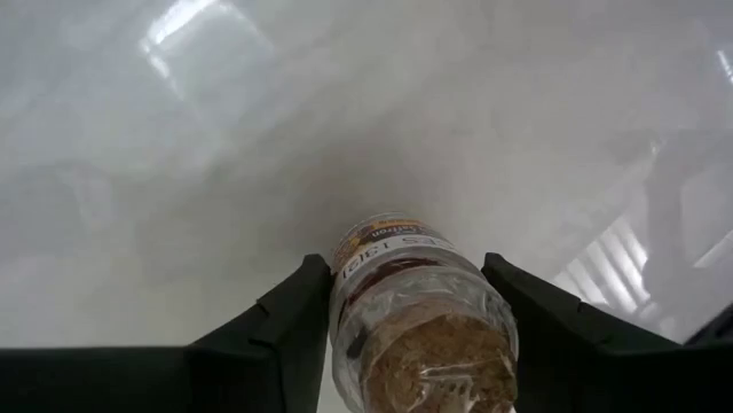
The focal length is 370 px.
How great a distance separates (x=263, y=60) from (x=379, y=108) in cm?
3.3

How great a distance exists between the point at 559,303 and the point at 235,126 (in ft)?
0.286

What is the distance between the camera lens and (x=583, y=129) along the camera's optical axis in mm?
122

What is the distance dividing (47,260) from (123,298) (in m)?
0.020

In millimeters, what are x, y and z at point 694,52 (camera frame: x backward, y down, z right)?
(-124, -53, 109)

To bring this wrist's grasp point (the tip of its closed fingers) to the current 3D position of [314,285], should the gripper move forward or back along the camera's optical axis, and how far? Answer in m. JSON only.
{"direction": "back", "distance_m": 0.027}

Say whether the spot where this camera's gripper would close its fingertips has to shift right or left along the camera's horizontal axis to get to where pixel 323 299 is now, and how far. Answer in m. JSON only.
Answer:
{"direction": "left", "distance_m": 0.021}

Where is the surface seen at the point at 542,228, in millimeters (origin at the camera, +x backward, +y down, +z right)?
(-130, 7, 60)

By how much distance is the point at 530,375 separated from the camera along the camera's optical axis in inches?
2.96

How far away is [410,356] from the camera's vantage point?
64 millimetres

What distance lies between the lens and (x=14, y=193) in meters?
0.090

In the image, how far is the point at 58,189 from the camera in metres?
0.092

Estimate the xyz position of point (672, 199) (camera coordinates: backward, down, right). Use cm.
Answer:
(-13.8, -0.4, 11.4)

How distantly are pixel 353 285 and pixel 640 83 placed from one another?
118 millimetres

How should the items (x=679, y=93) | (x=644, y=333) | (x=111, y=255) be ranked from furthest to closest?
1. (x=679, y=93)
2. (x=111, y=255)
3. (x=644, y=333)

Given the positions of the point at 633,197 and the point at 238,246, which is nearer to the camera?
the point at 238,246

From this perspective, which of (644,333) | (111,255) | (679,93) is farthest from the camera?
(679,93)

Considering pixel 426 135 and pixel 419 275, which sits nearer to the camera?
pixel 419 275

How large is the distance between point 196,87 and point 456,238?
88mm

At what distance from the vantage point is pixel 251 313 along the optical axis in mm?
69

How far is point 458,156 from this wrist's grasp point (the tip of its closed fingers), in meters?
0.040

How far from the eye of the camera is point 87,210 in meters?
0.094

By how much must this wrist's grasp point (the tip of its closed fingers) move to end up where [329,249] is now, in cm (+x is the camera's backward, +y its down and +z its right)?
(-0.4, -0.7, -2.3)

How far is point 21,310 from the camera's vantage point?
97 mm

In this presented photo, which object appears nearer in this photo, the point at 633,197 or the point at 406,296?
the point at 406,296

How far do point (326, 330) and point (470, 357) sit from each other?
37mm

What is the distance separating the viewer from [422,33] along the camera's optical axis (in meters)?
0.102
